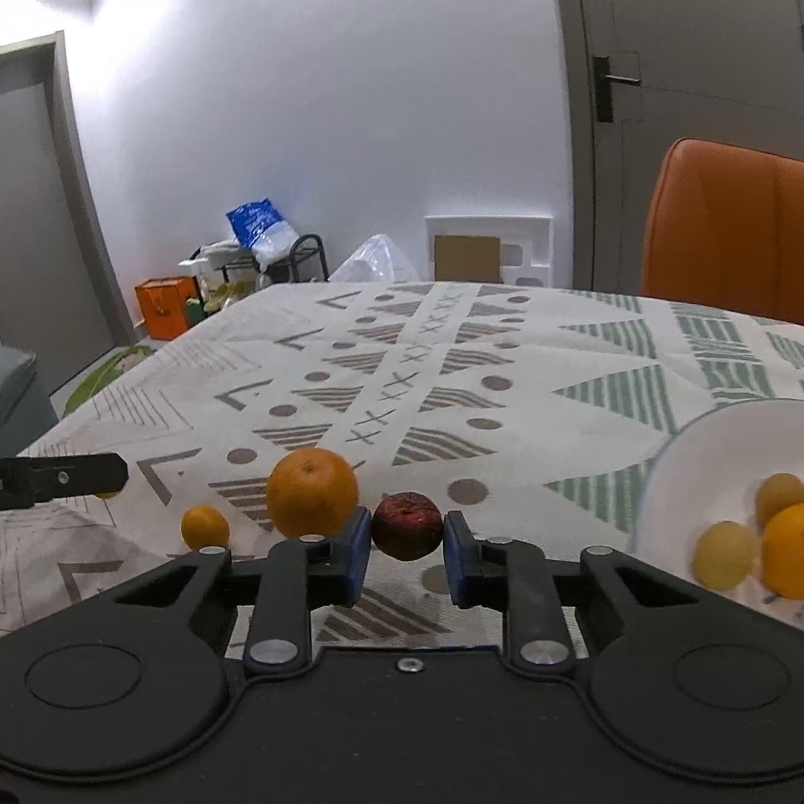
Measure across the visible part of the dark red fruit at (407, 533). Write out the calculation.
Real size ≈ 1.9 cm
Edge pixels: (407, 492), (407, 561)
Size in pixels = 561 - 492 = 69 px
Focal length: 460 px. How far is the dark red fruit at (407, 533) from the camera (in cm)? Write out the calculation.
Distance from the camera = focal length × real size / size in pixels = 460 × 1.9 / 69 = 12.7 cm
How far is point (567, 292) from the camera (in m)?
0.393
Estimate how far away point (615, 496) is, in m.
0.194
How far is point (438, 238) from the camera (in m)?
1.582
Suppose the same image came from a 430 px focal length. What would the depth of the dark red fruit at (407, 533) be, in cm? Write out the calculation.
Distance from the camera = focal length × real size / size in pixels = 430 × 1.9 / 69 = 11.8 cm
